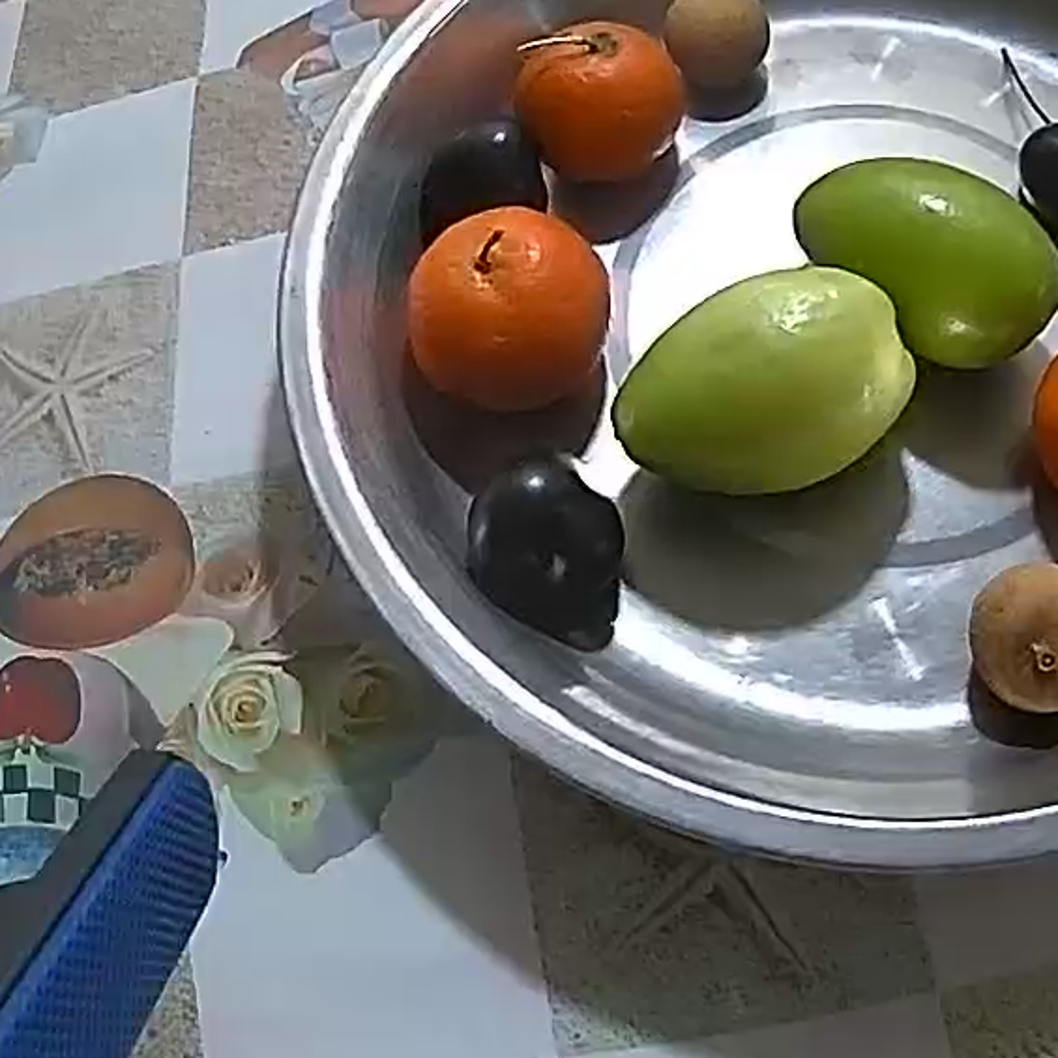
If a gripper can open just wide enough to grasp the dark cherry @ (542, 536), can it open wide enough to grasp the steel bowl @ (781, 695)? No
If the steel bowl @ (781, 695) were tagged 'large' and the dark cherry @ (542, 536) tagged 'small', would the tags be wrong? No
